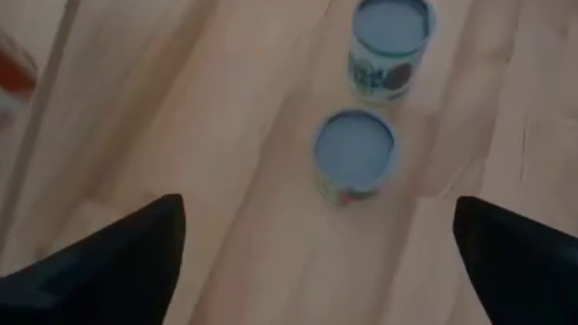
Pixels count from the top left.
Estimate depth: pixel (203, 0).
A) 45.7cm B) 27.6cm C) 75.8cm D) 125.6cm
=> A)
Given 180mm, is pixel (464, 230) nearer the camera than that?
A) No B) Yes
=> B)
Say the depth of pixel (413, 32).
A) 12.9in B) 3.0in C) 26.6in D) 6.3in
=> A)
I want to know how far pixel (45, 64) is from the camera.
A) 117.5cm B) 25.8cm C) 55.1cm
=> B)
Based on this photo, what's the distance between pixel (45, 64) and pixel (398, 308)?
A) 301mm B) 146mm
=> A)
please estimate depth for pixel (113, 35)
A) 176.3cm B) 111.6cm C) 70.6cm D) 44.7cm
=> D)
